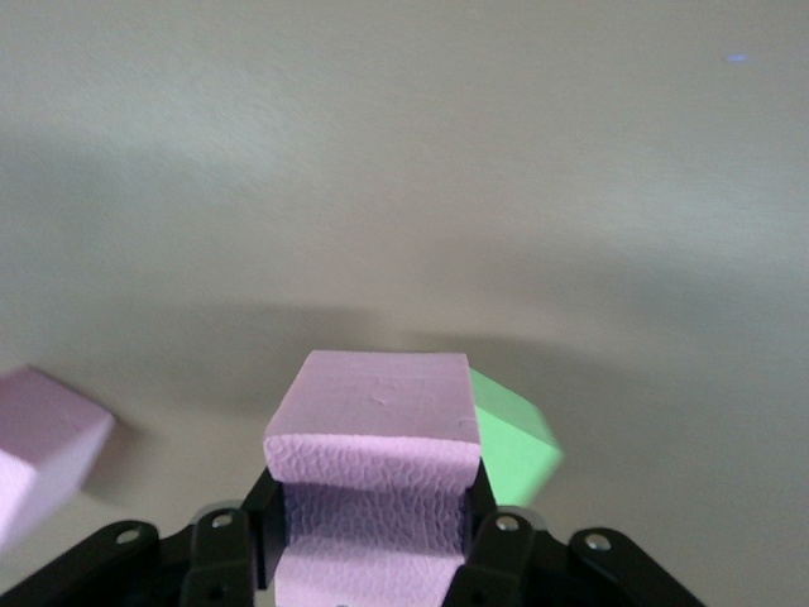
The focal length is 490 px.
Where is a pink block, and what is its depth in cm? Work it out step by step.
Position in the image: (372, 441)
Edges: (277, 479), (473, 479)
Apparent span = 473 - 277 = 196 px
True span ~ 5.5 cm
Depth = focal length * true span / apparent span = 490 * 5.5 / 196 = 13.8 cm
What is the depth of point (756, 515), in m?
0.292
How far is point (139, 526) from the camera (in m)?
0.109
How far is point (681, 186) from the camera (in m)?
0.254
